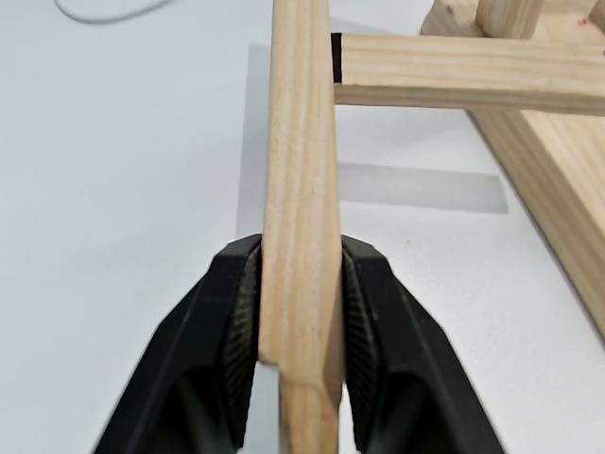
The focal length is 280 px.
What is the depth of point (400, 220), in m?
0.153
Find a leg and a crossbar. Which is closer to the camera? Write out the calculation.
Leg: at (302, 170), depth ≈ 8.9 cm
Crossbar: at (453, 70), depth ≈ 11.6 cm
Compare the depths: 8.9 < 11.6
Closer: leg
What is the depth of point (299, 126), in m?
0.095
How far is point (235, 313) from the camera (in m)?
0.061
